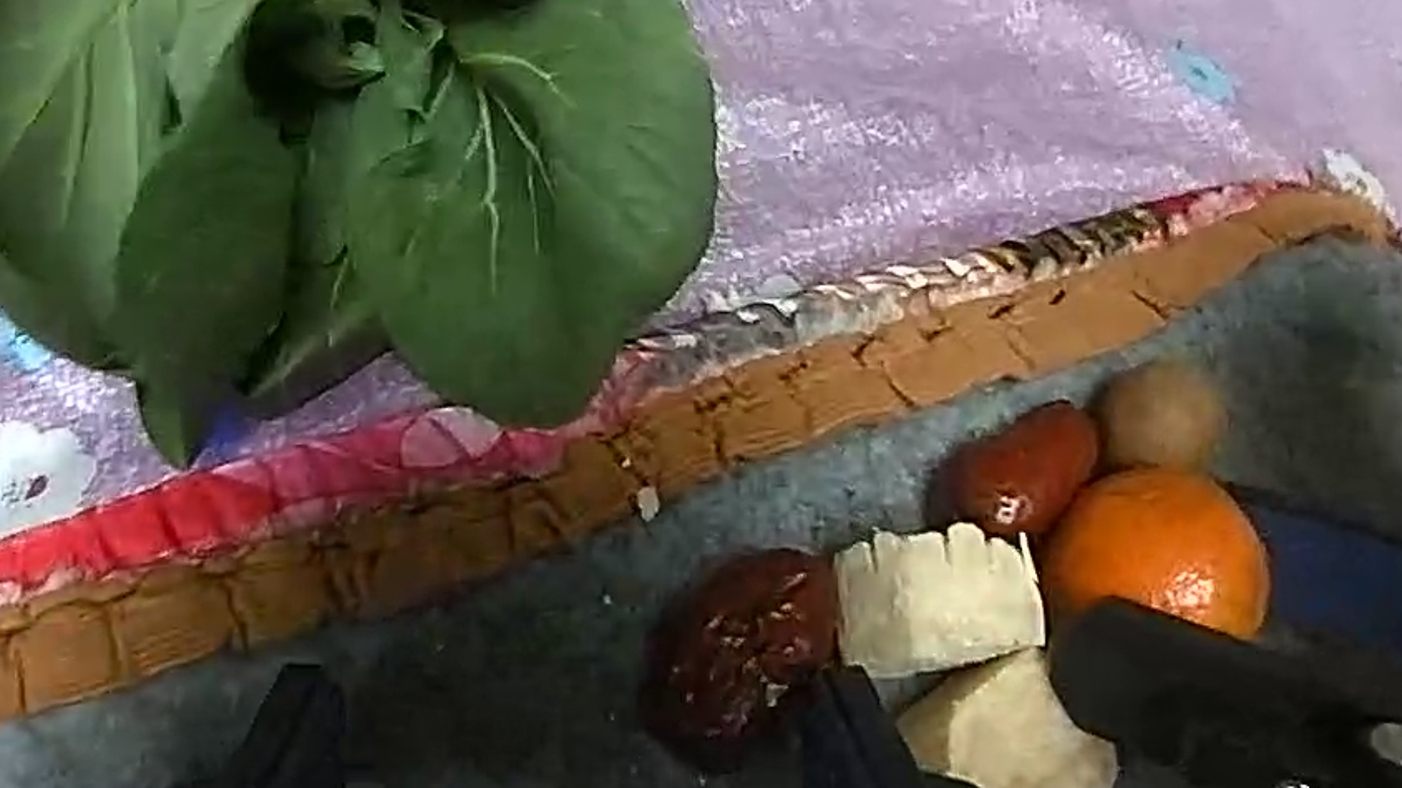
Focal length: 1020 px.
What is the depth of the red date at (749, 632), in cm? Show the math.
Physical span ≈ 3.1 cm
Opposite edges: (655, 737), (821, 554)
Span in pixels = √((821 − 655)² + (737 − 554)²) = 247 px
Depth = focal length × physical span ÷ span in pixels = 1020 × 3.1 ÷ 247 = 12.8 cm
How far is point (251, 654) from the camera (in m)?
0.125
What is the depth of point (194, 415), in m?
0.125
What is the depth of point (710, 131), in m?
0.125
